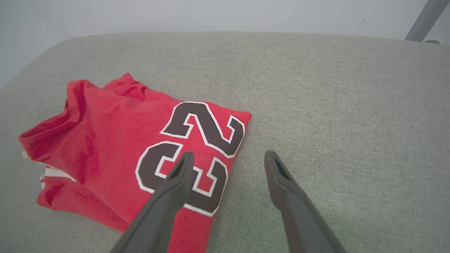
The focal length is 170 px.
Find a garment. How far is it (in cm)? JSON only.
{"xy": [110, 145], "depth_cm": 16.3}
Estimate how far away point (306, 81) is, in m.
0.23
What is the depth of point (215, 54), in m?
0.29
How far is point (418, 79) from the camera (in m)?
0.21
